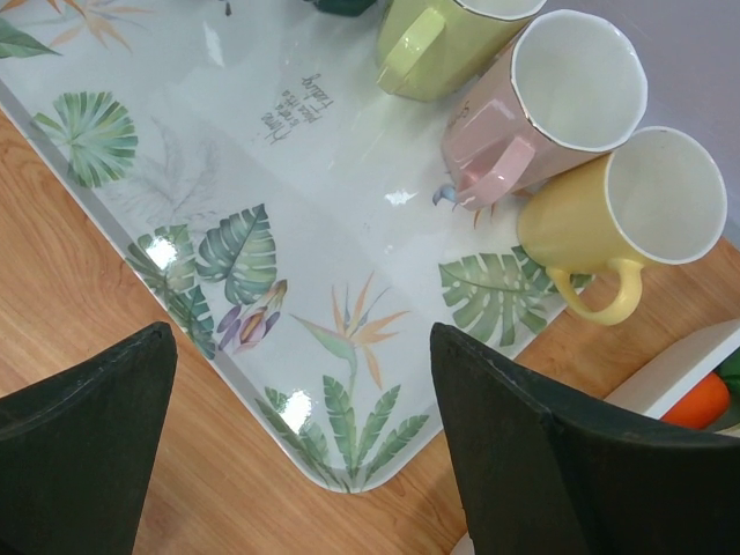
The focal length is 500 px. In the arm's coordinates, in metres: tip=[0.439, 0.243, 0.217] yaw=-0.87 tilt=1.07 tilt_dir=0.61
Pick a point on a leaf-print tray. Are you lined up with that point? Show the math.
Leaf-print tray: at (204, 112)
Spot straight below the gripper: (251, 353)
Gap right in the picture: about -0.038 m
Gap up in the picture: about 0.168 m
Picture right, in the arm's axes = (cos(yaw), sin(yaw)) = (cos(-0.87), sin(-0.87)) = (0.645, -0.764)
Picture up, in the arm's axes = (-sin(yaw), cos(yaw)) = (0.764, 0.645)
Move = gap right * picture right + gap up * picture up = -0.038 * (0.645, -0.764) + 0.168 * (0.764, 0.645) = (0.104, 0.137) m
Goal = tip + move = (0.439, 0.243) + (0.104, 0.137) = (0.543, 0.380) m
Length of the move = sqrt(0.104^2 + 0.137^2) = 0.172 m
Lined up (within 0.02 m)? 0.172 >= 0.02, so no
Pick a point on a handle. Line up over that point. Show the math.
Handle: at (608, 317)
Spot straight below the gripper: (251, 353)
Gap right in the picture: about 0.199 m
Gap up in the picture: about 0.018 m
Picture right, in the arm's axes = (cos(yaw), sin(yaw)) = (cos(-0.87), sin(-0.87)) = (0.645, -0.764)
Picture up, in the arm's axes = (-sin(yaw), cos(yaw)) = (0.764, 0.645)
Move = gap right * picture right + gap up * picture up = 0.199 * (0.645, -0.764) + 0.018 * (0.764, 0.645) = (0.142, -0.140) m
Goal = tip + move = (0.439, 0.243) + (0.142, -0.140) = (0.581, 0.103) m
Length of the move = sqrt(0.142^2 + (-0.140)^2) = 0.199 m
Already lined up (within 0.02 m)? 0.199 >= 0.02, so no
